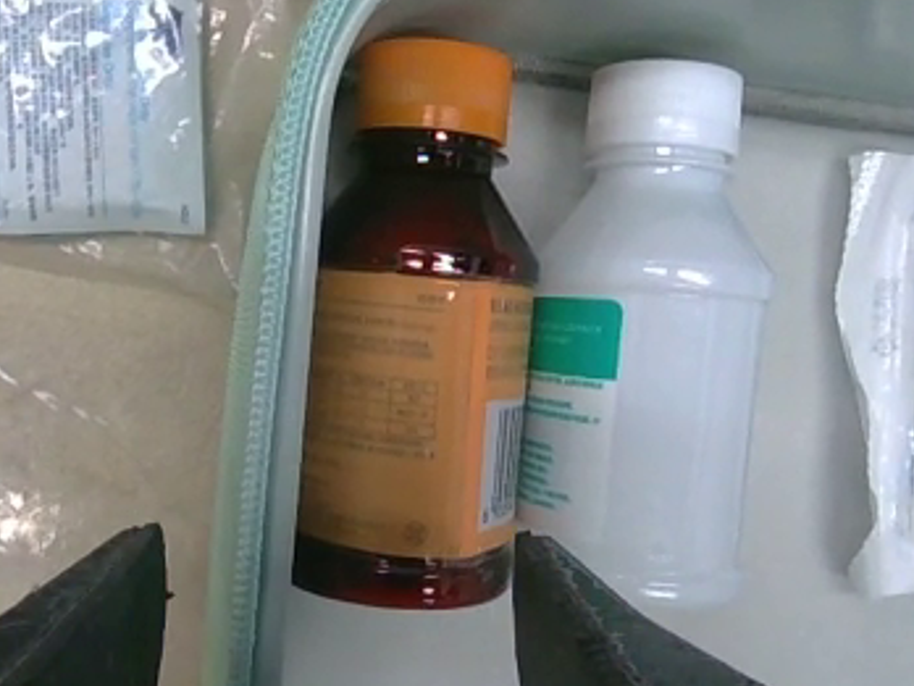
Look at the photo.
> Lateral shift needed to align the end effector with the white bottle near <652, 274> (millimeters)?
55mm to the right.
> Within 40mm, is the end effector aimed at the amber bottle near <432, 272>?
Yes.
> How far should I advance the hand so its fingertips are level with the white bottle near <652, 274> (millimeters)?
55mm.
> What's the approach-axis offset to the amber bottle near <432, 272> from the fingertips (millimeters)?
50mm.
